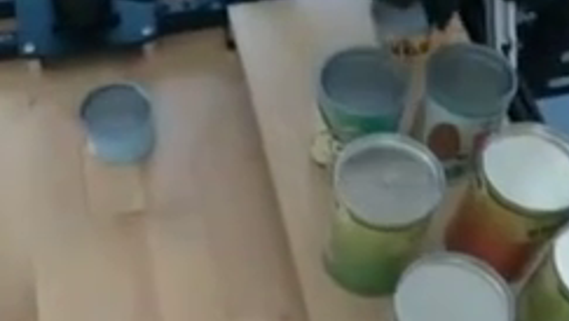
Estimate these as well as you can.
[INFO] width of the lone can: 59 mm
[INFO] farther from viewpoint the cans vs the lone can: the lone can
